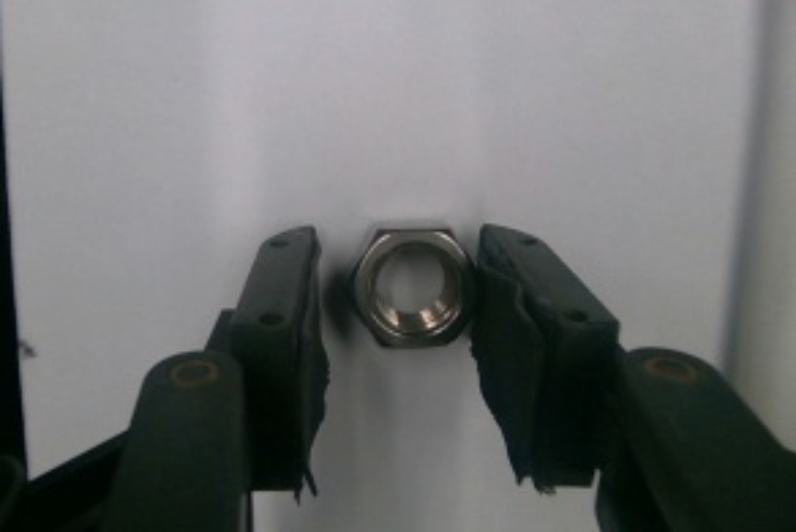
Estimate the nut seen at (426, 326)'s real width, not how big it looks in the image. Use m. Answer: I'd say 0.018 m.
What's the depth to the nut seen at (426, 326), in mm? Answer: 90 mm, roughly.
